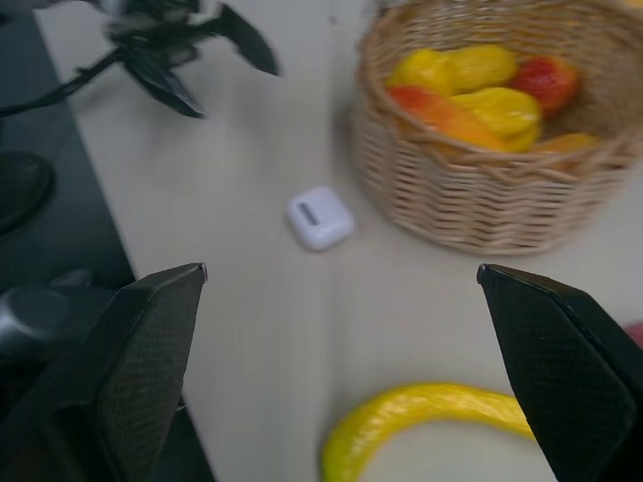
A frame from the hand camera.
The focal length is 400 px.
depth of the spot at pixel <549, 382>
a. 14.2cm b. 7.2cm
b
Is the spot at pixel <341, 195> located more distant from the camera compared to the spot at pixel <617, 404>?
a. No b. Yes
b
What distance is the spot at pixel <540, 313> from the camera at?
a. 2.2cm b. 7.5cm c. 4.1cm d. 14.0cm
b
Measure how far the spot at pixel <549, 382> and the spot at pixel <228, 22> are from each other.
a. 15.5cm b. 33.7cm c. 73.4cm
b
In this picture, how far from the camera is the spot at pixel <228, 22>?
a. 14.5cm b. 31.7cm c. 6.6cm
b
What is the distance between the camera and the spot at pixel <362, 461>?
a. 20.4cm b. 40.7cm c. 28.8cm
a
How much distance separates the camera from the spot at pixel <550, 172>?
a. 21.4cm b. 12.1cm
a
How long would a straight line from the spot at pixel <550, 172> to the spot at pixel <341, 195> be?
a. 16.0cm b. 29.6cm
a
